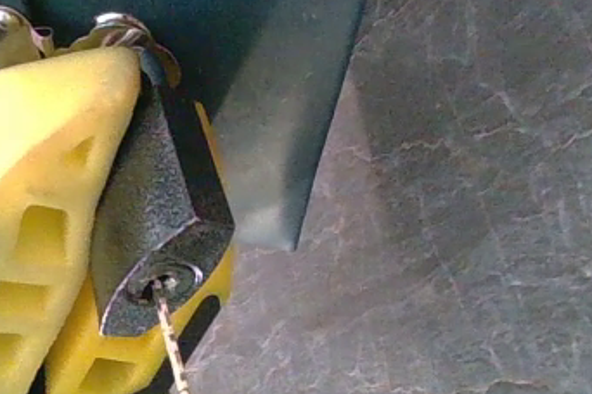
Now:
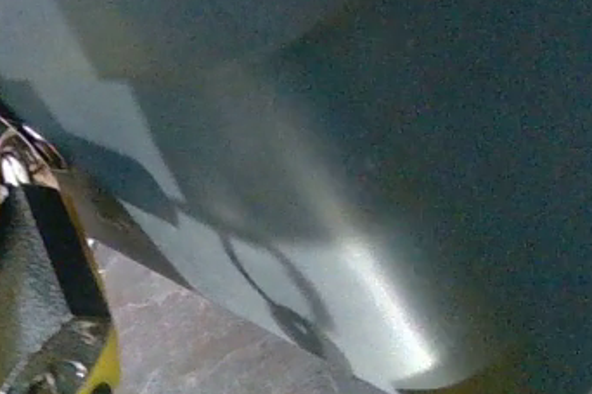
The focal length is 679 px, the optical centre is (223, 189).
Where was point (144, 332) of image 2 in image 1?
[270, 281]
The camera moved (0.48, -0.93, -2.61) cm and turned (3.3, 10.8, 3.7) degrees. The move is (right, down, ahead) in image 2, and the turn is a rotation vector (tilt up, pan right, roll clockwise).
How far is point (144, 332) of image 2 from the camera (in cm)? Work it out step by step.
Match in image 1: (270, 281)
Lens distortion: small
Without the rotation = (270, 281) rotated by (-3.3, -10.8, -3.7) degrees = (149, 323)
Shift in y = 323 - 332 = -9 px, too small to triangulate
Estimated depth ≈ 27.8 cm
